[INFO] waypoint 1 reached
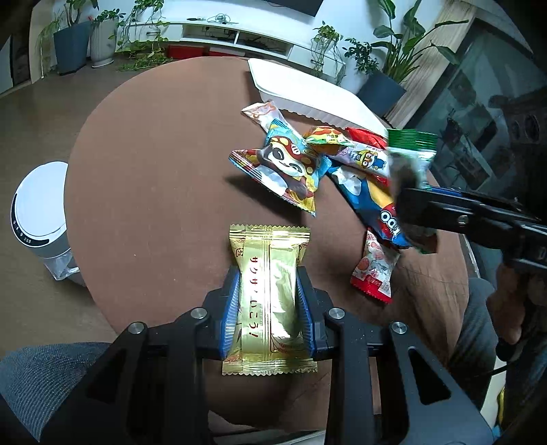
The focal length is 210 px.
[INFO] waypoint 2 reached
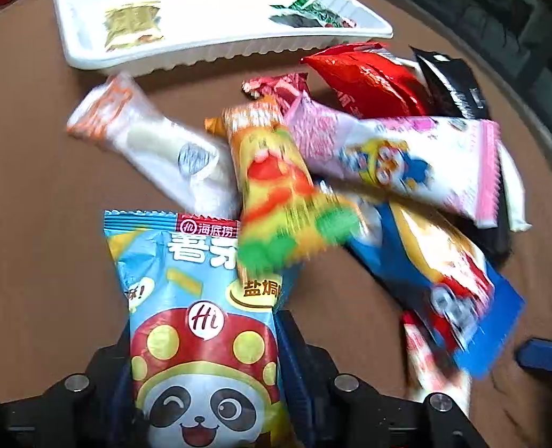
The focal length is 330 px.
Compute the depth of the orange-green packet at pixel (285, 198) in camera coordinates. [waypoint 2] 106 millimeters
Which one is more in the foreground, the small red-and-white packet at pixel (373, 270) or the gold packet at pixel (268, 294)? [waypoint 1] the gold packet
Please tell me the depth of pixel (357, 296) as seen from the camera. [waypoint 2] 156 millimeters
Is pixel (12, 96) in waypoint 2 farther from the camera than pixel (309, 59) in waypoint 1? no
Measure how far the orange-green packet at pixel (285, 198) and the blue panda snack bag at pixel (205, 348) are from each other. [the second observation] 52 millimeters
